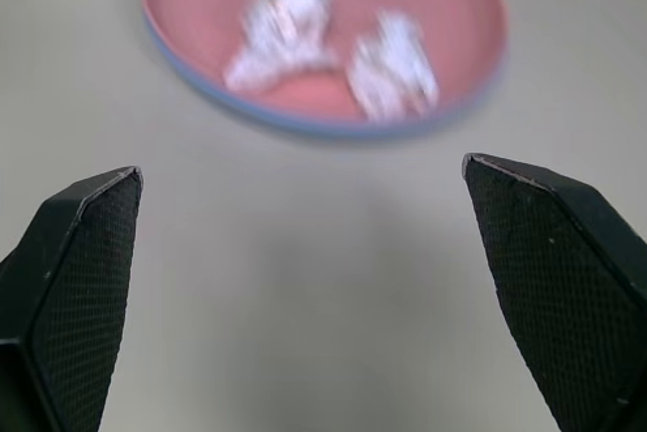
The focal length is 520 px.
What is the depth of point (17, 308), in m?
0.06
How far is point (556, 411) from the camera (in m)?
0.07
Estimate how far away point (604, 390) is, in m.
0.06
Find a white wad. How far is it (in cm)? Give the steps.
Location: (391, 77)
Opposite edges: (349, 78), (425, 55)
Span in the image = √((425 − 349)² + (78 − 55)²) = 79 px
Actual span ≈ 4.1 cm
Distance from the camera = focal length × actual span / span in the image = 520 × 4.1 / 79 = 27.0 cm
